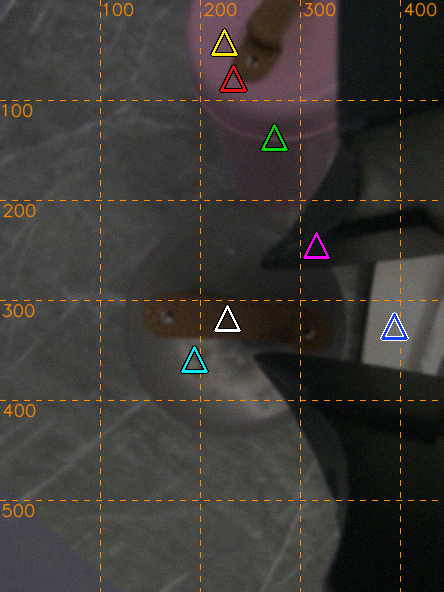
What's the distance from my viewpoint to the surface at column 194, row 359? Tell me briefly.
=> Maybe 16.4 cm.
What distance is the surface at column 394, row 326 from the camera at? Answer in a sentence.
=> I'd say 30.3 cm.
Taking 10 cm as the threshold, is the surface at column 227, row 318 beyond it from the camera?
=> yes
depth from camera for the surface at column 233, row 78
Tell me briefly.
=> Estimated at 17.8 cm.
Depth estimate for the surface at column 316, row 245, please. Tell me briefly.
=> 8.8 cm.
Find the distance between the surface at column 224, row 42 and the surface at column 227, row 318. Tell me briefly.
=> Approximately 13.9 cm.
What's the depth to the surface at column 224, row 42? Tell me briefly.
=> 18.0 cm or so.
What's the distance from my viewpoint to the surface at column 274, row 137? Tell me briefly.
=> 19.3 cm, roughly.
